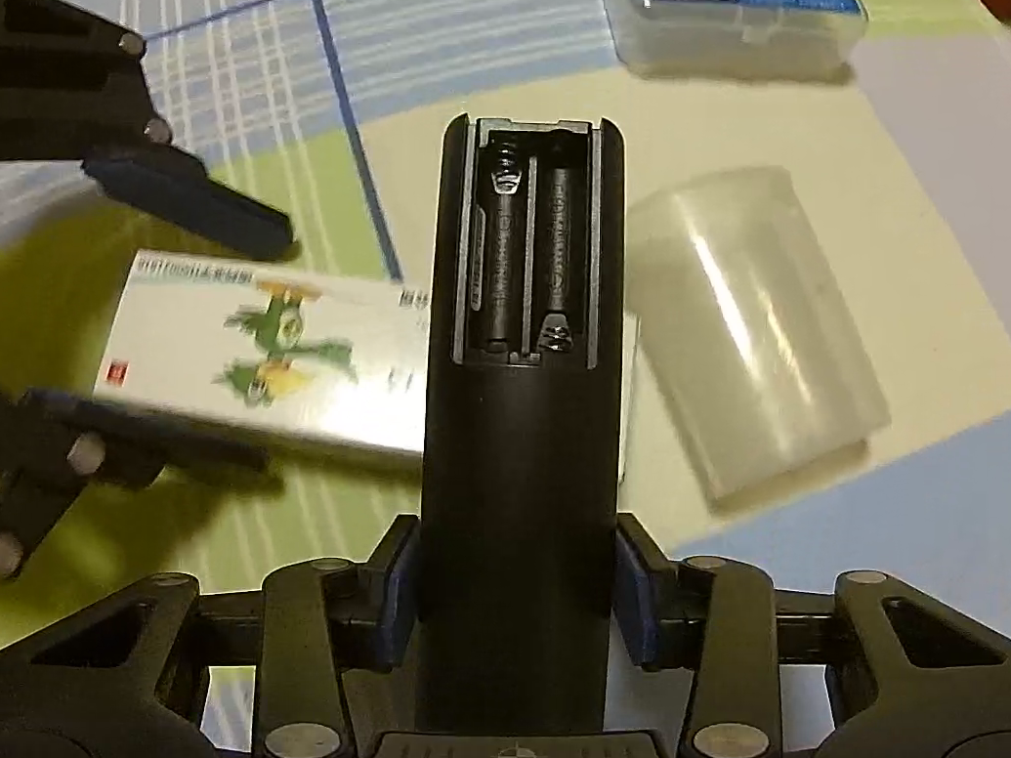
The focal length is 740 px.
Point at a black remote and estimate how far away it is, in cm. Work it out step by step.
Location: (524, 385)
Edge pixels: (425, 422), (619, 430)
Apparent span = sqrt((619 - 425)^2 + (430 - 422)^2) = 194 px
Real span ≈ 3.2 cm
Depth = focal length * real span / apparent span = 740 * 3.2 / 194 = 12.2 cm
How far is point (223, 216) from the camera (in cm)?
16.5
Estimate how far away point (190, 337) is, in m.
0.146
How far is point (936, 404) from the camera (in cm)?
17.9
